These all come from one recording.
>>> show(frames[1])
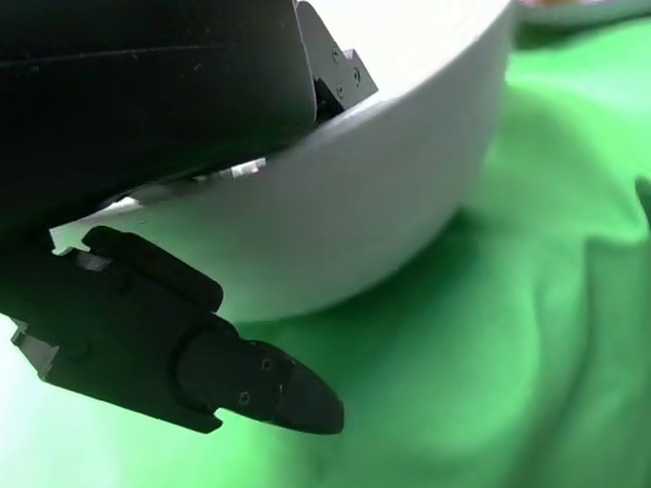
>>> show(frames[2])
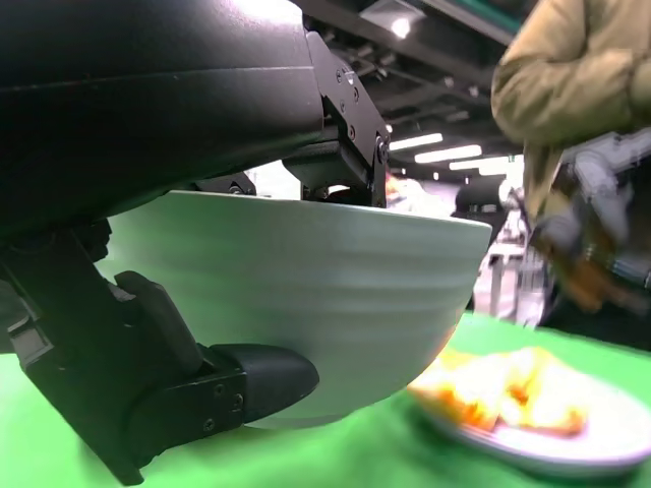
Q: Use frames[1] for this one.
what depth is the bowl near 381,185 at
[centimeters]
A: Roughly 13 centimetres
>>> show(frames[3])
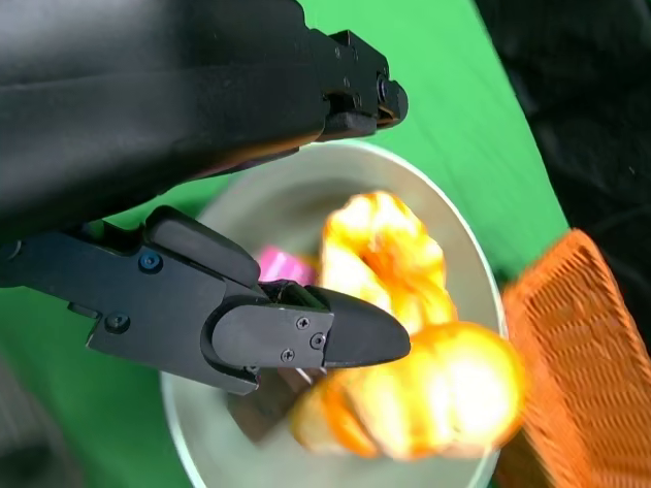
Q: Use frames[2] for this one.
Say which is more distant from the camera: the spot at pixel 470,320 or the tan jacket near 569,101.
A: The spot at pixel 470,320
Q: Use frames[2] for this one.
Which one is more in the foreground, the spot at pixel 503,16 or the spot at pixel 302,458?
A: The spot at pixel 302,458
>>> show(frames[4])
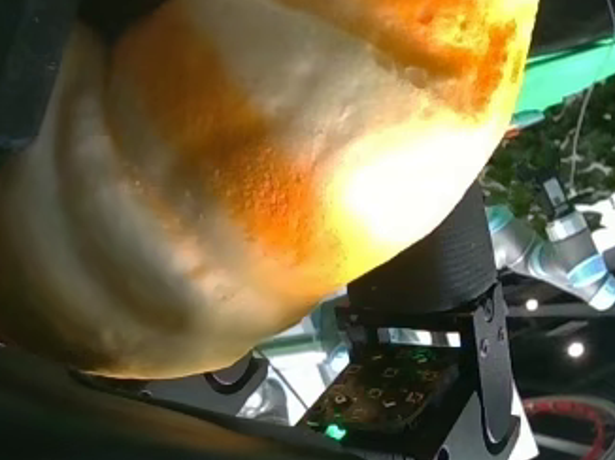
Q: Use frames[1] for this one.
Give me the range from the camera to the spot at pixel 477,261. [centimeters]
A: Roughly 18 centimetres
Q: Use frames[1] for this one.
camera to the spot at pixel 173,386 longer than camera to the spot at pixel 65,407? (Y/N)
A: N
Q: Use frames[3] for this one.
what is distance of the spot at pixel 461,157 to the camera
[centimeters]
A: Roughly 42 centimetres
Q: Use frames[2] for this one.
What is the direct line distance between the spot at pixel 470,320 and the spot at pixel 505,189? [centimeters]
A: Roughly 164 centimetres
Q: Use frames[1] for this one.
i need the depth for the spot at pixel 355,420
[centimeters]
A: Roughly 15 centimetres
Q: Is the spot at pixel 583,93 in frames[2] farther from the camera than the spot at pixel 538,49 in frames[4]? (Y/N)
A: N
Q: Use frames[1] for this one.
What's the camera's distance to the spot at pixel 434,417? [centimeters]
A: Roughly 15 centimetres
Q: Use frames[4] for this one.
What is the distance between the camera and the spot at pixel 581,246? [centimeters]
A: Roughly 133 centimetres
